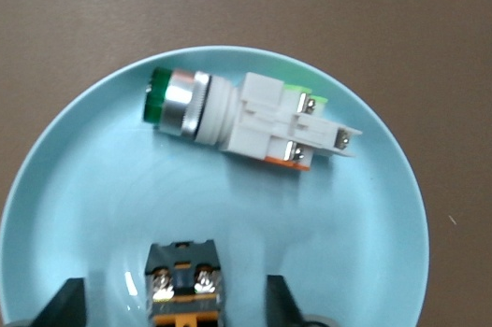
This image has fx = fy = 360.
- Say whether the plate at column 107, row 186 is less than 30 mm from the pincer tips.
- no
